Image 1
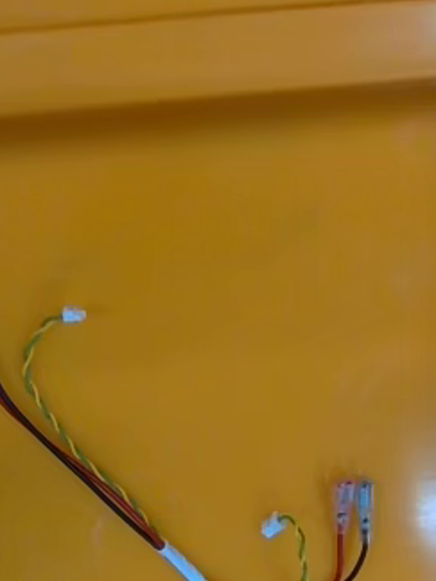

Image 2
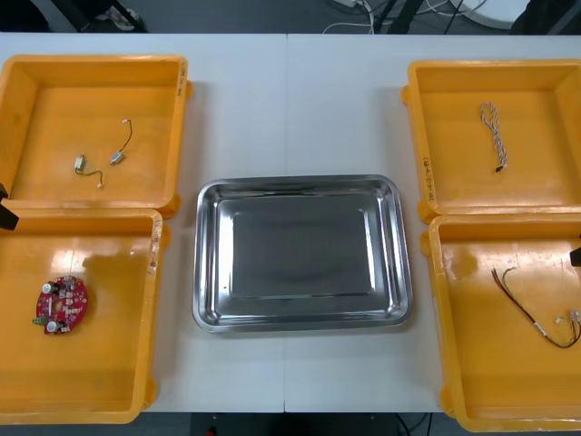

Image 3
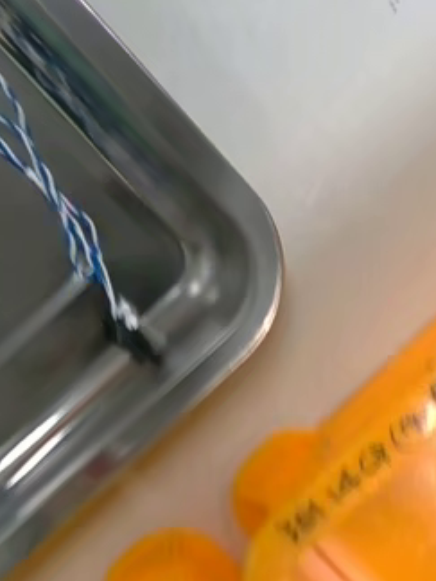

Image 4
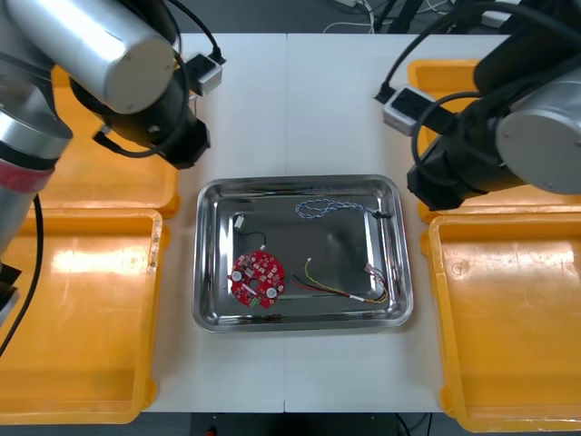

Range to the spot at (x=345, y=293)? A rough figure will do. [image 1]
It's 224 mm away.
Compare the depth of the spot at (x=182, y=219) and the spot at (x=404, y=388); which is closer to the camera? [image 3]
Going with the spot at (x=404, y=388).
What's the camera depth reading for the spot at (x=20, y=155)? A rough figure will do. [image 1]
Looks like 203 mm.
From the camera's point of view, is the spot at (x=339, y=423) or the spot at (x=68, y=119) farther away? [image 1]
Looks like the spot at (x=339, y=423).
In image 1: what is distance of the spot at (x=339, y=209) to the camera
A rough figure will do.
Approximately 215 mm.
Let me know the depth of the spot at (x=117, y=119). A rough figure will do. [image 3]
237 mm or so.
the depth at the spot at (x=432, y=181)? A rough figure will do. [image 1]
214 mm or so.
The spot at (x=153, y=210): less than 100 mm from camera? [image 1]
No.
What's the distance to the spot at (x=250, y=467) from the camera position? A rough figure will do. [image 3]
Somewhere near 274 mm.
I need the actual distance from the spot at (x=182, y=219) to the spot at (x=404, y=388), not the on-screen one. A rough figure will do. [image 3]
Close to 97 mm.
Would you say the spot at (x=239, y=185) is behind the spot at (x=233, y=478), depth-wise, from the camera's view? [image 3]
No.
